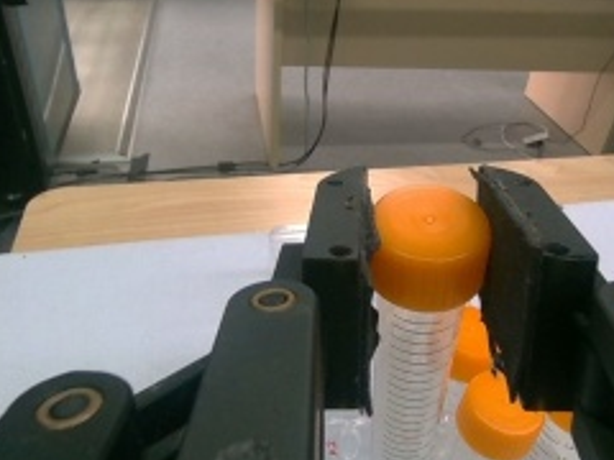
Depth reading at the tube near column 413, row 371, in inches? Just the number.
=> 4.6
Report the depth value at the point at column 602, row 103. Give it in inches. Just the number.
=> 68.2
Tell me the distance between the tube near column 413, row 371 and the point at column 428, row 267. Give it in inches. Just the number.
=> 1.3
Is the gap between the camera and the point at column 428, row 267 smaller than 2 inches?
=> no
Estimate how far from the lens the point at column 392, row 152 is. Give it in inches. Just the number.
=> 71.1
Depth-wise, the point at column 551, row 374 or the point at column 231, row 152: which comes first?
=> point at column 551, row 374
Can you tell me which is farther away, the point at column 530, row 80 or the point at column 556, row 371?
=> point at column 530, row 80
